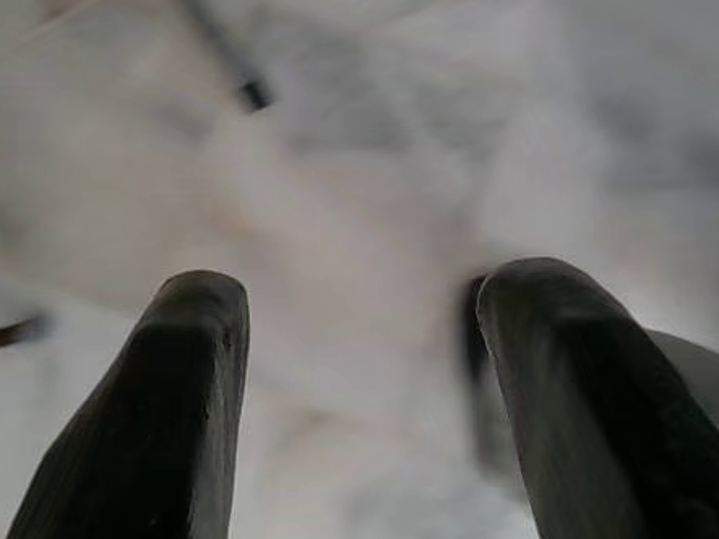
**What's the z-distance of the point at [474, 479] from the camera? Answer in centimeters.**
64.1 cm.

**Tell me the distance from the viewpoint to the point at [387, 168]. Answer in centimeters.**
61.2 cm.

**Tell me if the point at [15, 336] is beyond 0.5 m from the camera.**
Yes.

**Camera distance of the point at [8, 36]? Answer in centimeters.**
75.8 cm.

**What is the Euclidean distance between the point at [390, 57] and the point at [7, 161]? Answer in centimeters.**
48.5 cm.

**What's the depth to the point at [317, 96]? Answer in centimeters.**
60.8 cm.

